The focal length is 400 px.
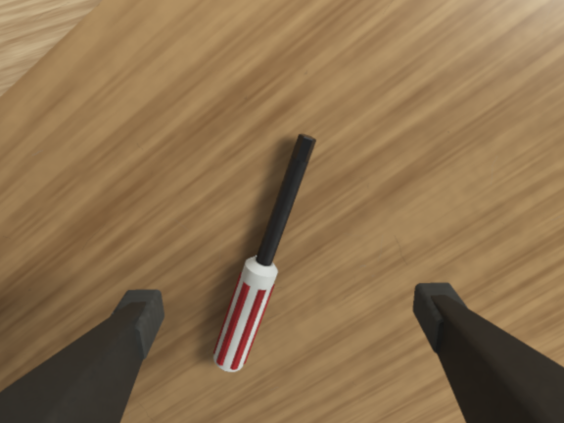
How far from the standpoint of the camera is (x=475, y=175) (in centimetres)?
18.1

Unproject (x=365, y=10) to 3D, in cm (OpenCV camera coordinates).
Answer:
(3.3, -7.9, 15.5)

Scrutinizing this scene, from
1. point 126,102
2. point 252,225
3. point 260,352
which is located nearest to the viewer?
point 126,102

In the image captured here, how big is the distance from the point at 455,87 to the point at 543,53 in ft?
0.12

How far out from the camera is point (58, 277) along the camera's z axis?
19.7 cm

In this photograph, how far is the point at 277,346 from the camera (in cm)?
21.5

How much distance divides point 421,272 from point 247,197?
0.09 m

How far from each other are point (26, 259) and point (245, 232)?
0.11 meters

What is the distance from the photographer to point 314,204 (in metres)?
0.18

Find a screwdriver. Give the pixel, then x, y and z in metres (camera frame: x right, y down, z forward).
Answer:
(260, 269), at (-0.009, 0.026, 0.181)

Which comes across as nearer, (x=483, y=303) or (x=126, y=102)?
(x=126, y=102)

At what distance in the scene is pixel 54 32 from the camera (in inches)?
6.23

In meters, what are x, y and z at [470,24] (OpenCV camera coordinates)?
(0.075, -0.074, 0.158)

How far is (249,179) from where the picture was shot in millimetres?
180

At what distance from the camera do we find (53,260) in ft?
0.64

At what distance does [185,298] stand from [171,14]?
13.0 cm

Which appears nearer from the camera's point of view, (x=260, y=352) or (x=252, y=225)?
(x=252, y=225)

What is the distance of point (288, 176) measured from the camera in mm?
168
